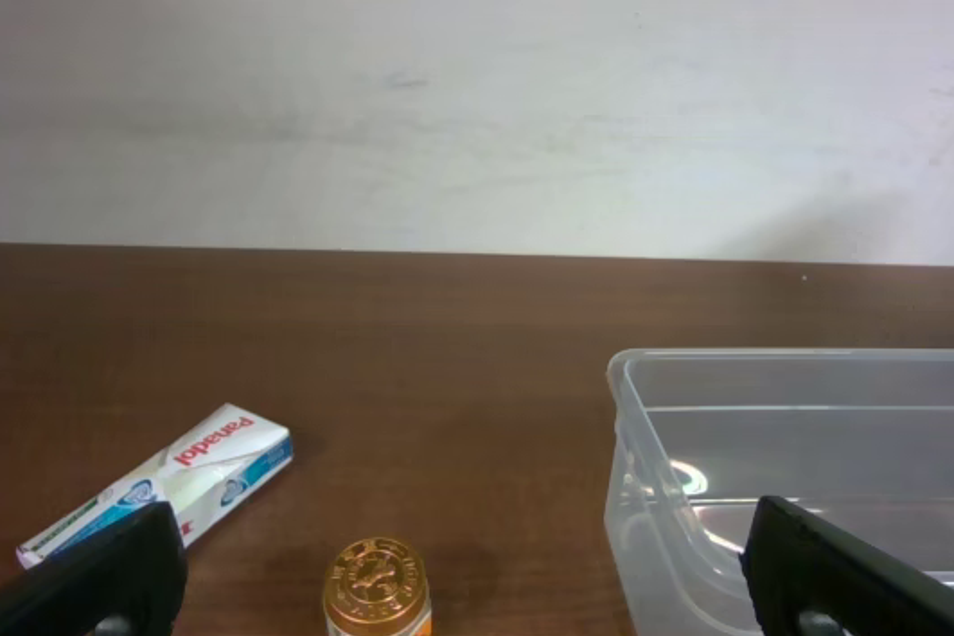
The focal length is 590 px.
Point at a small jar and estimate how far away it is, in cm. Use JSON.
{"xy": [374, 599], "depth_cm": 21.8}
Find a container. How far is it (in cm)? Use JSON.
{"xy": [890, 437], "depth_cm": 31.3}
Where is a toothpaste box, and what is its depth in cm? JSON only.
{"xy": [227, 457], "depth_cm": 31.1}
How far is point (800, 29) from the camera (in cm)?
54.9
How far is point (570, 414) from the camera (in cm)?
40.4
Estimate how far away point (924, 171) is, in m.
0.618
